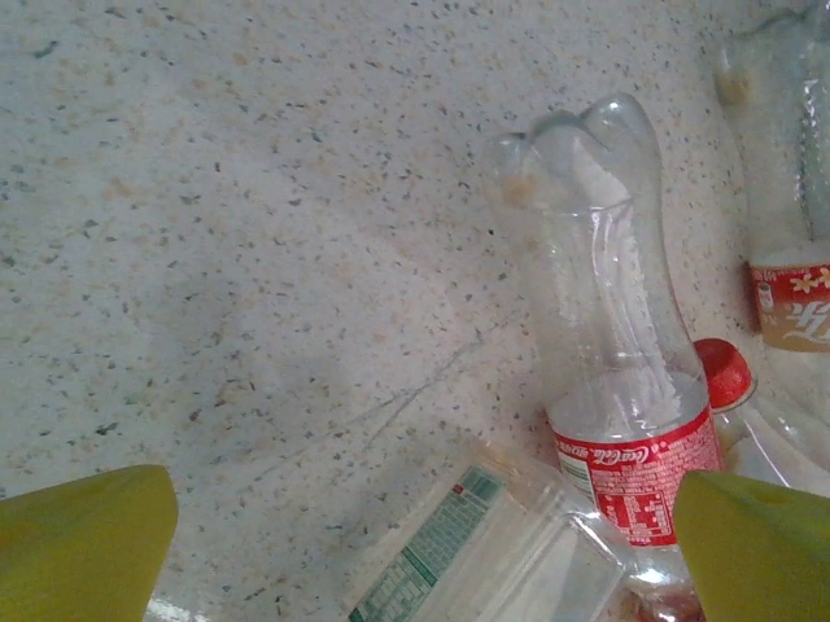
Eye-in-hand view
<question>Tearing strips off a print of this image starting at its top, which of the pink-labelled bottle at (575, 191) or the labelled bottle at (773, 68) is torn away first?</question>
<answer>the labelled bottle</answer>
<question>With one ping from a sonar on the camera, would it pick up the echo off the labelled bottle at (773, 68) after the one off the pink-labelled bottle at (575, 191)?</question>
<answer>yes</answer>
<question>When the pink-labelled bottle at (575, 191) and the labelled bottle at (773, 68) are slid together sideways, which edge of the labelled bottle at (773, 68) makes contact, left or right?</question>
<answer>left</answer>
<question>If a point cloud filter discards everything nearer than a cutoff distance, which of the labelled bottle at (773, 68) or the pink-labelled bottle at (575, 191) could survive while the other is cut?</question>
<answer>the labelled bottle</answer>
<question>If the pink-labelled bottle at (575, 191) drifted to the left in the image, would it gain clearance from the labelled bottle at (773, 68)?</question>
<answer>yes</answer>
